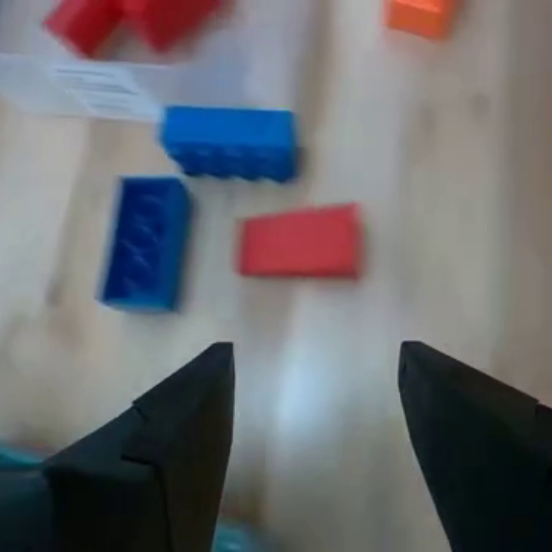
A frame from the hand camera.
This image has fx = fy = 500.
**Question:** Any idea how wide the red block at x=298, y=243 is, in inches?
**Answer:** 1.2 inches

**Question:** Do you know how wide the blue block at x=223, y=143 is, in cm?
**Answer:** 3.4 centimeters

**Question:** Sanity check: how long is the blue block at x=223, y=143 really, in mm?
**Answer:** 66 millimeters

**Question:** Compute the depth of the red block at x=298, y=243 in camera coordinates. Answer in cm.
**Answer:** 23.1 centimeters

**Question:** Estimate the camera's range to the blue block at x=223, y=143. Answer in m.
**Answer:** 0.232 meters

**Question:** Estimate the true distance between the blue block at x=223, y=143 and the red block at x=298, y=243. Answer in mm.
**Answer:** 58 millimeters

